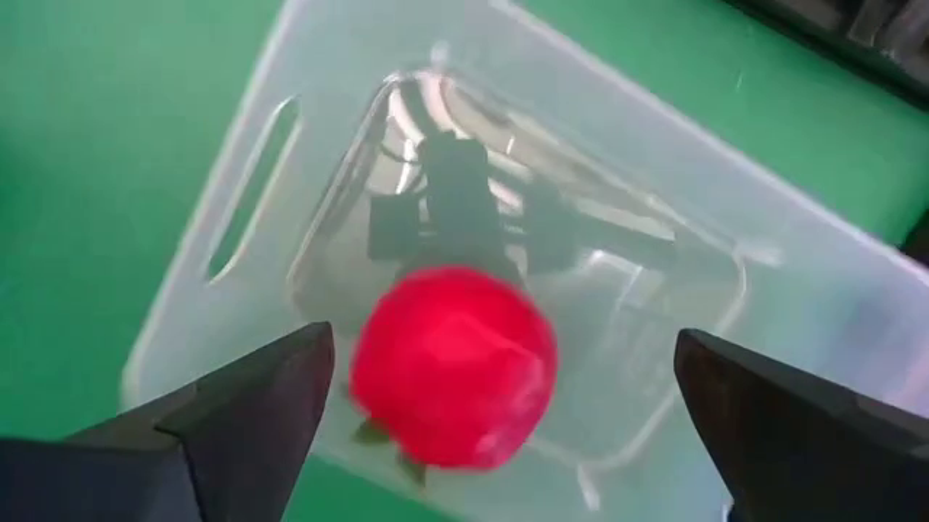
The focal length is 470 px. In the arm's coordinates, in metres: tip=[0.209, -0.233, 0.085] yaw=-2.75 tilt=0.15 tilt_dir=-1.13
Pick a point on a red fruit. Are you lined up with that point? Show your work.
Red fruit: at (456, 357)
Going straight down, the gripper lands at: (492, 264)
Gap right in the image ≈ -0.013 m
Gap up in the image ≈ -0.014 m
Image right, in the arm's axes = (cos(yaw), sin(yaw)) = (cos(-2.75), sin(-2.75)) = (-0.924, -0.382)
Image up, in the arm's axes = (-sin(yaw), cos(yaw)) = (0.382, -0.924)
Move = gap right · image right + gap up · image up = -0.013 · (-0.924, -0.382) + (-0.014) · (0.382, -0.924) = (0.007, 0.018) m
New position = tip + move = (0.209, -0.233) + (0.007, 0.018) = (0.216, -0.215) m
Distance to move = √(0.007² + 0.018²) = 0.019 m
Lined up (within 0.02 m)? 0.019 < 0.02, so yes
